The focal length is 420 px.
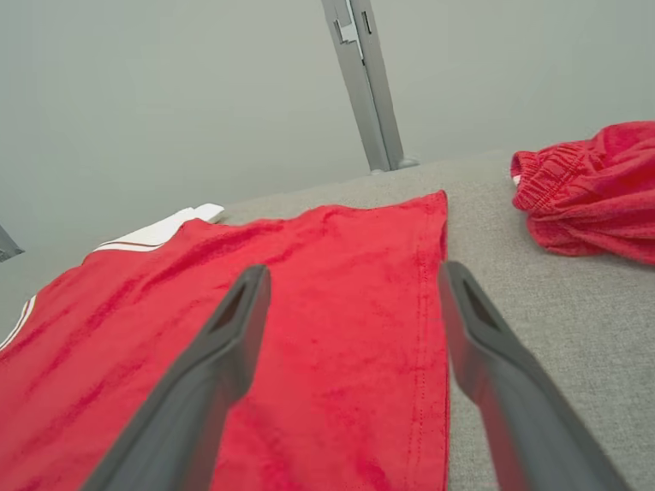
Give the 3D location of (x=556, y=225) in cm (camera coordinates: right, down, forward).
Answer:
(14.5, -1.3, 26.3)

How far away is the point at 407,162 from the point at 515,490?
2.401 feet

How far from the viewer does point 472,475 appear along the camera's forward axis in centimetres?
18.5

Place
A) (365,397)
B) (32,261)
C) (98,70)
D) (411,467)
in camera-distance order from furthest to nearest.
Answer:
(98,70) > (32,261) > (365,397) > (411,467)

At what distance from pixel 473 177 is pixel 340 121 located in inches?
15.64

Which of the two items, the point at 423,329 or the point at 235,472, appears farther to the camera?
the point at 423,329

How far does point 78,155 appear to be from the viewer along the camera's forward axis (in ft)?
2.887

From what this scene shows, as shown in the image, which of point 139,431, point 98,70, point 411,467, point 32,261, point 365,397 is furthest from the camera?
point 98,70

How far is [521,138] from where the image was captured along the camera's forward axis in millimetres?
701

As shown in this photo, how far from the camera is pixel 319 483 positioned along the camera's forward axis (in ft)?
0.629

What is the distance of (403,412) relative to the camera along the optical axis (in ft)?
0.693

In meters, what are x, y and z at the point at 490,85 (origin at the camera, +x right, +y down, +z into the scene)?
(0.262, -0.257, 0.665)

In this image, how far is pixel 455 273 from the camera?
0.324ft

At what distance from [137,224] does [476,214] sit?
0.826 metres

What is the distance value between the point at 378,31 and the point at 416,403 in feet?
1.983

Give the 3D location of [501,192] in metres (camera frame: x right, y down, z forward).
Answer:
(0.146, -0.044, 0.349)

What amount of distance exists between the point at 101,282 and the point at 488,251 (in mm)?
351

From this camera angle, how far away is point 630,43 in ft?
1.945

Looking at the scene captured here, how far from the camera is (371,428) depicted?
0.210 meters

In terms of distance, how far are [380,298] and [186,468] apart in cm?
22.3

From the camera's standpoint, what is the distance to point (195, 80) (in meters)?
0.743

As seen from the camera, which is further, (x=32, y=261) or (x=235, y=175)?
(x=235, y=175)
